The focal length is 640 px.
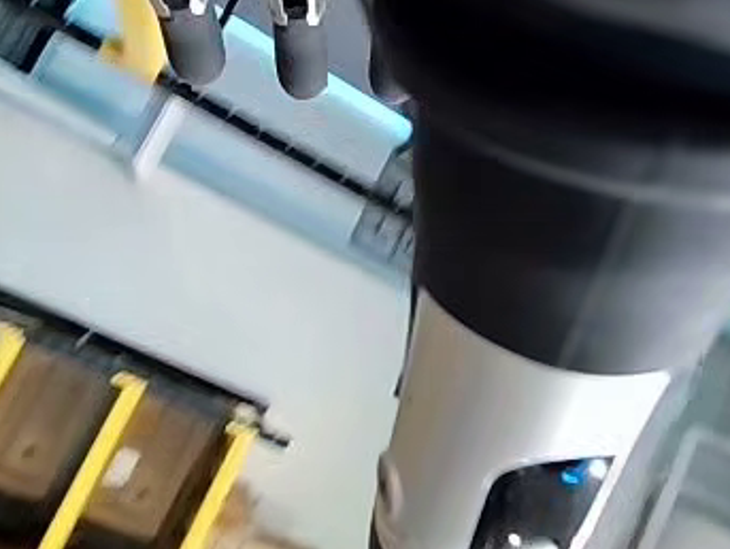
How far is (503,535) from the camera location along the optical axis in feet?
0.46

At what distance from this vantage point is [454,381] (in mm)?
122

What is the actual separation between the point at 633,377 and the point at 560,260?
4.2 centimetres

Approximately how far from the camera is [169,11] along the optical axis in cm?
19.5

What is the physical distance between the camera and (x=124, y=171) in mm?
1610

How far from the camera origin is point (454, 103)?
72 millimetres

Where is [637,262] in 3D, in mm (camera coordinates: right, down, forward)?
(36, -2, 84)

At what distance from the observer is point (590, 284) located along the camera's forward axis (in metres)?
0.09

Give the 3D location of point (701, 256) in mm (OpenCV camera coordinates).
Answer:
(45, -3, 86)

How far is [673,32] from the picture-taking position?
6.3 cm

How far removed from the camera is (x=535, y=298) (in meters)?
0.09

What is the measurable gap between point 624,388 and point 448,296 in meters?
0.04

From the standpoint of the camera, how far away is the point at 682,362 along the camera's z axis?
11.3cm

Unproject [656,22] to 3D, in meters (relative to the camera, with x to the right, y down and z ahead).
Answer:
(0.029, -0.025, 0.062)

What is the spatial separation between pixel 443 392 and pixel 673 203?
0.06 metres
